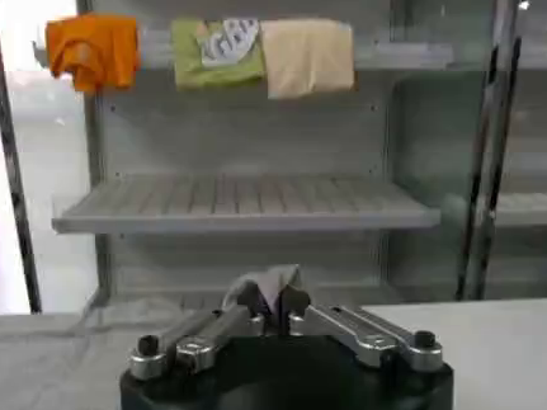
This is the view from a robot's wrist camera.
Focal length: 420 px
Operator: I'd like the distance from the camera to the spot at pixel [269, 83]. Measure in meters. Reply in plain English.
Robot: I'd say 0.89 meters.
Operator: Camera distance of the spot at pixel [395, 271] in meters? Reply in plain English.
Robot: Approximately 1.33 meters.
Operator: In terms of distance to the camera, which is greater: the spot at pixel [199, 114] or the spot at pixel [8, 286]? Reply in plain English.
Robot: Farther: the spot at pixel [8, 286]
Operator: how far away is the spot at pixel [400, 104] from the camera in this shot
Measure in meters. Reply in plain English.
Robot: Roughly 1.28 meters.
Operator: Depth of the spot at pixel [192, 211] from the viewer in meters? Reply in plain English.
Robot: Looks like 0.99 meters.
